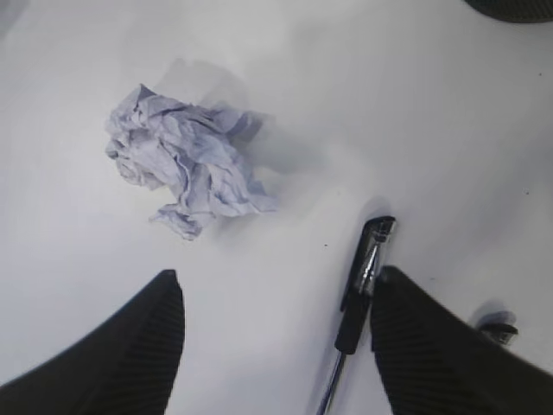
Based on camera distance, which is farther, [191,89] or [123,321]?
[191,89]

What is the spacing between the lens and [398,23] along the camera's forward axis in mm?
199

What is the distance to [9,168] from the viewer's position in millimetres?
244

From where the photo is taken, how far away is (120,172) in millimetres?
213

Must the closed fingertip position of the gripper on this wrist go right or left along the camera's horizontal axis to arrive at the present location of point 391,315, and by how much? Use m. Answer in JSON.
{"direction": "right", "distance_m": 0.028}

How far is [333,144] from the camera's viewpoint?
0.684ft

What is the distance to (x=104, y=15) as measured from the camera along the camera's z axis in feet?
0.74

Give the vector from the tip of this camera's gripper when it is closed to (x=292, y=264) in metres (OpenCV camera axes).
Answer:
(0.009, 0.012, 0.096)

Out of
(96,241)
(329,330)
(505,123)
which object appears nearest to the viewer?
(505,123)

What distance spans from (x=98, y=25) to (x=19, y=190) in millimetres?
104

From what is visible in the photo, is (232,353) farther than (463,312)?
Yes

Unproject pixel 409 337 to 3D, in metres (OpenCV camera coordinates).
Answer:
(0.027, 0.031, 0.089)

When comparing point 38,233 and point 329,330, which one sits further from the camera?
point 38,233

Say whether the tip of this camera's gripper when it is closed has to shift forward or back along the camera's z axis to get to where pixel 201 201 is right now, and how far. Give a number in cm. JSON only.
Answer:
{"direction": "forward", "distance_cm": 6.2}

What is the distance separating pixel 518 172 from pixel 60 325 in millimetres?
255

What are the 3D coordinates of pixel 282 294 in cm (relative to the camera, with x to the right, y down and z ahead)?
(0.2, 5.3, 21.9)

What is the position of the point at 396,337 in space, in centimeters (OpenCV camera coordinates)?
(2.7, 3.3, 9.7)

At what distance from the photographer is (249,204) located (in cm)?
17.8

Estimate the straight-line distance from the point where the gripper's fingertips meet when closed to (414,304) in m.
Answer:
0.04

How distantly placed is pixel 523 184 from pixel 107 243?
212 mm

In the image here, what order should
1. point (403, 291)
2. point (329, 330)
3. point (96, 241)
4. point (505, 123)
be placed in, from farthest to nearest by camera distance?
point (96, 241)
point (329, 330)
point (505, 123)
point (403, 291)

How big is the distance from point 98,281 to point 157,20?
0.14 metres

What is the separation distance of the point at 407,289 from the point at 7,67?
247mm

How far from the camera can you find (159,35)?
22.1 centimetres

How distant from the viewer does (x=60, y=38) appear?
9.13 inches

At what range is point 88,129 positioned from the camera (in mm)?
233

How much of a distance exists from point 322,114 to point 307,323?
0.11 metres
